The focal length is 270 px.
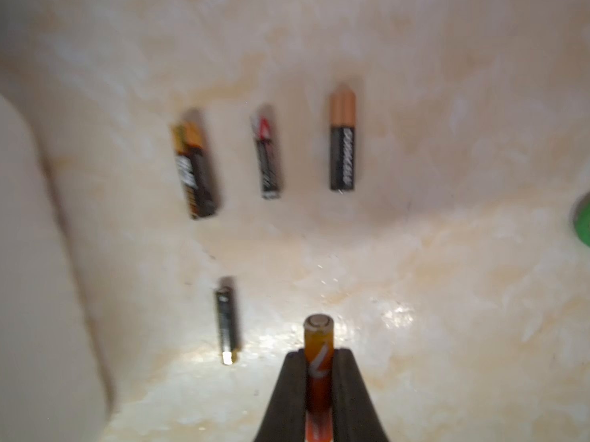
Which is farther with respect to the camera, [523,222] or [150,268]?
[150,268]

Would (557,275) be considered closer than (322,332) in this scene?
No

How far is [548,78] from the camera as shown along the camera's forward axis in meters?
0.136

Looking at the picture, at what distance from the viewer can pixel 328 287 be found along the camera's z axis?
16.6 cm

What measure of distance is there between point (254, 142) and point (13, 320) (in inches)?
5.32

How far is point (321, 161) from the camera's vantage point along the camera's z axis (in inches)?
6.15

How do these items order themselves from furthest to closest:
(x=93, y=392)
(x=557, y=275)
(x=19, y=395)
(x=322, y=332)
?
1. (x=93, y=392)
2. (x=557, y=275)
3. (x=19, y=395)
4. (x=322, y=332)

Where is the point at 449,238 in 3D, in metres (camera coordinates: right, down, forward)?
(0.093, 0.010, 0.153)

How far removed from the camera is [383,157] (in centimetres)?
15.2

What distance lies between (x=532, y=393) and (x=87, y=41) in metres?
0.336

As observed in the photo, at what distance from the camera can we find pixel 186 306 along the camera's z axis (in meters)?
0.178

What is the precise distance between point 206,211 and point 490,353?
0.193 m

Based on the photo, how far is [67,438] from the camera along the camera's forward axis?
147mm

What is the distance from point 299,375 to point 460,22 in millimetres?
178

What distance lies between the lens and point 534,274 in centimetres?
15.0

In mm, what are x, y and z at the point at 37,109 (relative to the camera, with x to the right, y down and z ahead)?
(-151, -62, 171)

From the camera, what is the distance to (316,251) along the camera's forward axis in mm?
164

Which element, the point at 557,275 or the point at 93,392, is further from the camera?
the point at 93,392

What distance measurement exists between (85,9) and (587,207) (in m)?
0.305

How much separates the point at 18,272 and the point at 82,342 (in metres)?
0.053

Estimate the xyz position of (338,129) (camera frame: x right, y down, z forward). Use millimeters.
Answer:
(24, -46, 143)

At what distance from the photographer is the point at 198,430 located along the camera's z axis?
0.625 ft

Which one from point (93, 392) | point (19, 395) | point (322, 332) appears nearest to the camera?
point (322, 332)
